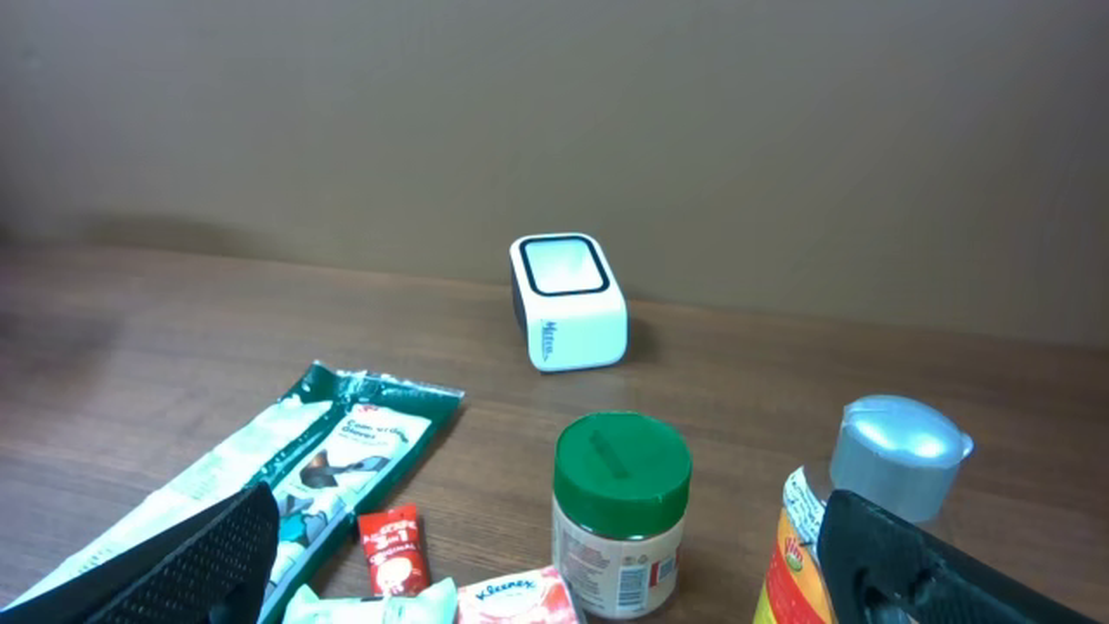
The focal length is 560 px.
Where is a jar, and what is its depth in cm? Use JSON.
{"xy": [621, 453], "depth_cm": 27.2}
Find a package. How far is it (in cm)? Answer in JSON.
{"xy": [517, 598], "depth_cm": 25.8}
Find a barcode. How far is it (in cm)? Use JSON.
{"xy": [633, 574], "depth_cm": 26.1}
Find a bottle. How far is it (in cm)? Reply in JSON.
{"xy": [903, 448], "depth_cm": 17.1}
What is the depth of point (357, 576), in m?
0.302
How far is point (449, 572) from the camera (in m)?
0.304
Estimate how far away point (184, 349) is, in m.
0.528
